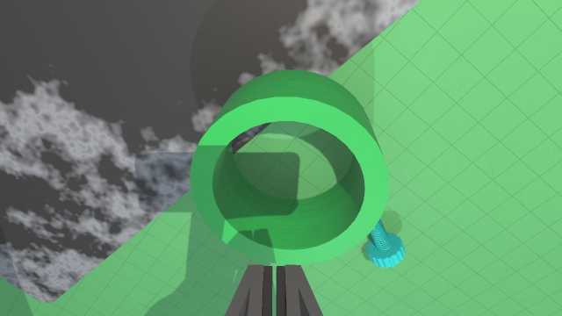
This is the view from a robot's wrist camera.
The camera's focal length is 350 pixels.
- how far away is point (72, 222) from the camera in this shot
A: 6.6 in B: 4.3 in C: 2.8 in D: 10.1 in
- D
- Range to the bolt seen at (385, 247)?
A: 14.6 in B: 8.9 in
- B
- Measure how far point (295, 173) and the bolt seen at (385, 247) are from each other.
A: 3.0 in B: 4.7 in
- A
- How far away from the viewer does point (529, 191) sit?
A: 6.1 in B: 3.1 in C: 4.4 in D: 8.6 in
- D
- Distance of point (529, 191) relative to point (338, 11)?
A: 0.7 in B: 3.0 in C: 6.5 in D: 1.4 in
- C
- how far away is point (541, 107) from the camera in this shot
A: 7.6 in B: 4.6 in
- A
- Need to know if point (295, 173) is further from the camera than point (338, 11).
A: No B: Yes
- B
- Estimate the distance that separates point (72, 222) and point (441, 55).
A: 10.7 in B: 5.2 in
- A
